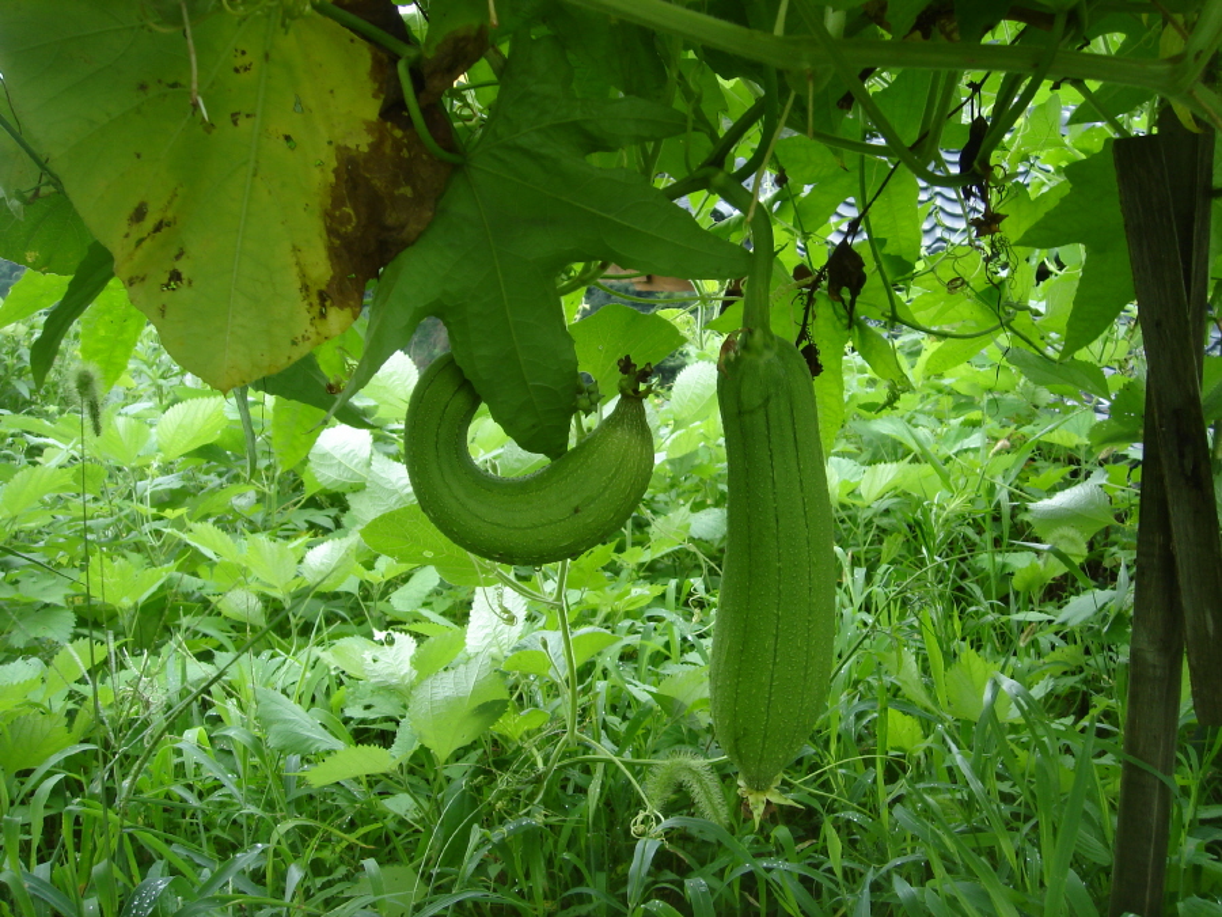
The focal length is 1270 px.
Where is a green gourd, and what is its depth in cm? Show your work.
Position in the image: (769, 548)
Endpoints: (763, 211), (774, 798)
Apparent size = sqrt((774 - 763)**2 + (798 - 211)**2) = 587 px
Physical size ~ 34.2 cm
Distance = focal length * physical size / apparent size = 1270 * 34.2 / 587 = 74.0 cm
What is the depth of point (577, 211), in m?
0.72
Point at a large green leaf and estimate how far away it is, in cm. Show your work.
Position in the image: (532, 241)
Endpoints: (467, 375), (622, 98)
Apparent size = sqrt((622 - 467)**2 + (375 - 98)**2) = 317 px
Physical size ~ 18.1 cm
Distance = focal length * physical size / apparent size = 1270 * 18.1 / 317 = 72.5 cm
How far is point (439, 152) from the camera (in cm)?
71.3
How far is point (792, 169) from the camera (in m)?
1.06
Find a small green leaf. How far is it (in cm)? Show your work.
Position in the image: (71, 307)
Endpoints: (34, 381), (106, 249)
Apparent size = sqrt((106 - 34)**2 + (381 - 249)**2) = 150 px
Physical size ~ 9.4 cm
Distance = focal length * physical size / apparent size = 1270 * 9.4 / 150 = 79.6 cm
